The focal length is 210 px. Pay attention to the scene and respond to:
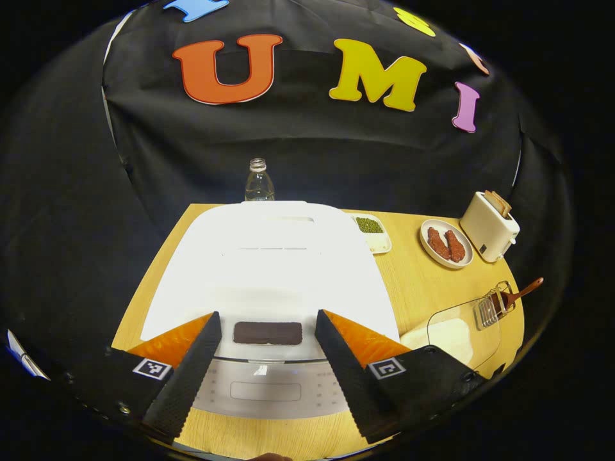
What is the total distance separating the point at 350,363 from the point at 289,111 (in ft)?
2.057

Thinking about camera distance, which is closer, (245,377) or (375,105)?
(245,377)

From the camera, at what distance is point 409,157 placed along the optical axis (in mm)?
671

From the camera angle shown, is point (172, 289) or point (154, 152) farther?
point (154, 152)

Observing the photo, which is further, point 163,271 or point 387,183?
point 387,183

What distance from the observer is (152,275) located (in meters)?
0.324

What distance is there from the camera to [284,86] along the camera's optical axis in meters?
0.432

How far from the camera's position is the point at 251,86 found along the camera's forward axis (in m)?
0.412

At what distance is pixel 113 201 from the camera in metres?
0.433

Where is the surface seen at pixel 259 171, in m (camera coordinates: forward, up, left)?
(0.308, 0.107, 0.074)

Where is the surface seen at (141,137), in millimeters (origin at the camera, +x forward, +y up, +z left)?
(420, 348, 506)

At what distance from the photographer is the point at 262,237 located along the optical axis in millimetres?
250

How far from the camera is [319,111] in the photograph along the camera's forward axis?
51.2 centimetres

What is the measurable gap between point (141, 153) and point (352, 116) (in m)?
0.697

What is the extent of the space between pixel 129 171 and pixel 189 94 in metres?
0.363

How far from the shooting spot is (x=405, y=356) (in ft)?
0.248

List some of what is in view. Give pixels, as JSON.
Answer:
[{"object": "brown wooden spoon", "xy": [511, 298]}, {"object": "white rice cooker", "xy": [270, 268]}]

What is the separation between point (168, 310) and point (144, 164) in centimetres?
63.7
